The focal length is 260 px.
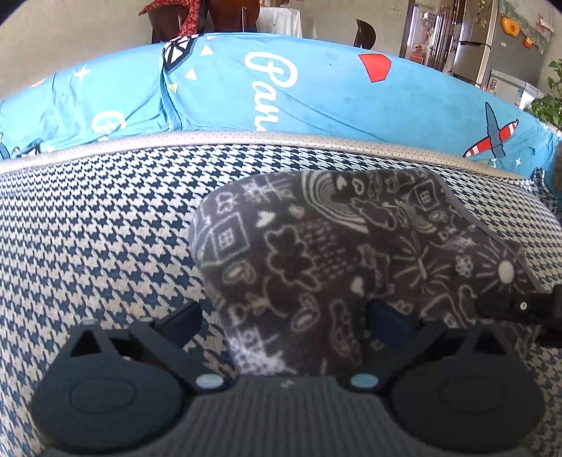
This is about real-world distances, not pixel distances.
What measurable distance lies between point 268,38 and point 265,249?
39.0 centimetres

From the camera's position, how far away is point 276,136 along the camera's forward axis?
0.378 meters

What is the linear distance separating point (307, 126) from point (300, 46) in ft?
0.451

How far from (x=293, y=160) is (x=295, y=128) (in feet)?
0.277

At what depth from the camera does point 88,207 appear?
260mm

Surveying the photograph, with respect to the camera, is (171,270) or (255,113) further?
(255,113)

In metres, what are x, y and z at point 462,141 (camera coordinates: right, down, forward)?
(0.348, -0.201, 0.406)

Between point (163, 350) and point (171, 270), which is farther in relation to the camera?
point (171, 270)

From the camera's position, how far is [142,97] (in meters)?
0.338

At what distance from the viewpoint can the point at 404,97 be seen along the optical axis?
37.0 cm

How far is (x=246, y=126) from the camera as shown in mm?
387

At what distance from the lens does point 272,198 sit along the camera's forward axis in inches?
5.48

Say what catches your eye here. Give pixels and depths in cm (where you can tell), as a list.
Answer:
- grey fleece garment (344, 253)
- houndstooth mat (105, 229): 24.2 cm
- blue printed sheet (316, 88): 36.1 cm
- plant (551, 102)
- fridge (492, 42)

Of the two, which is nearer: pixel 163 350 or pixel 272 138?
pixel 163 350

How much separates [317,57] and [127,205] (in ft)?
1.151

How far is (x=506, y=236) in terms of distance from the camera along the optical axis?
285 millimetres

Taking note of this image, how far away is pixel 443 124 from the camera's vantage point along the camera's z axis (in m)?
0.391

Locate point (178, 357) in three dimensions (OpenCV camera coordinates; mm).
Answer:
(-32, 34, 68)
